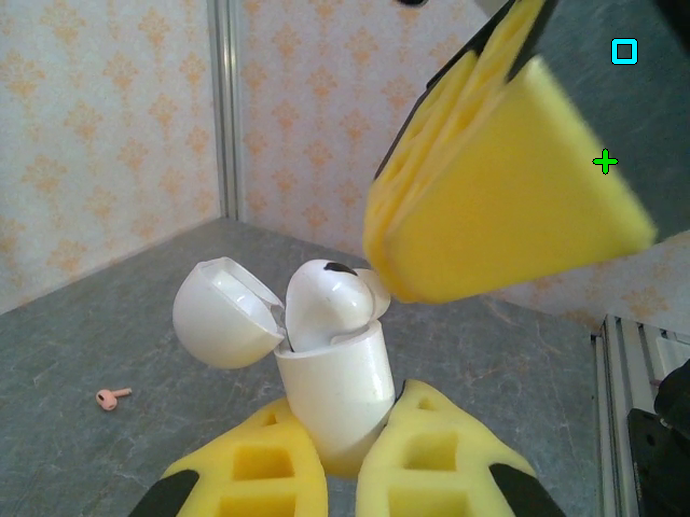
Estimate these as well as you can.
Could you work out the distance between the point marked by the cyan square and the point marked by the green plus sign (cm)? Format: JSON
{"result_cm": 2.0}

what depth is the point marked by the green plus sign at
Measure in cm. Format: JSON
{"result_cm": 6.2}

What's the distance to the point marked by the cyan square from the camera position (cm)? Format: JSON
{"result_cm": 6.7}

